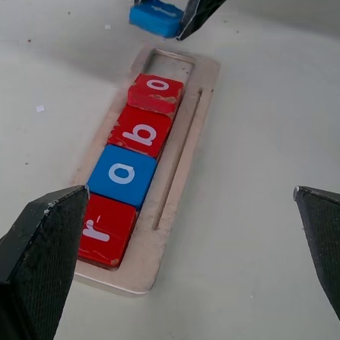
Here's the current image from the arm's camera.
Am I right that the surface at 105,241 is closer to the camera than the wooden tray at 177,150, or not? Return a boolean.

True

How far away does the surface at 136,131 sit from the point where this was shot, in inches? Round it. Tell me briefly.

7 inches.

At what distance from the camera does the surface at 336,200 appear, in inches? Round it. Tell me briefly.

3 inches from the camera.

